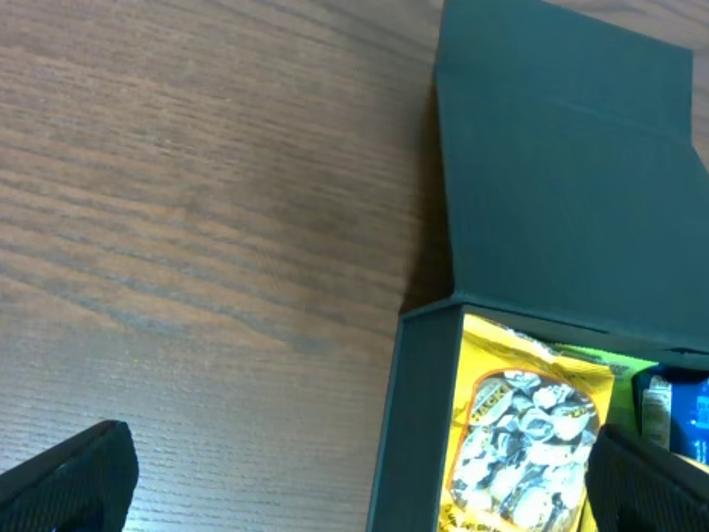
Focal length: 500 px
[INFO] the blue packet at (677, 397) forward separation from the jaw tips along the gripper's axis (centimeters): 14.9
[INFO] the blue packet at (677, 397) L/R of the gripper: right
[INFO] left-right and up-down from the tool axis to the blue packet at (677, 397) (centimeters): right 18.2, down 11.2
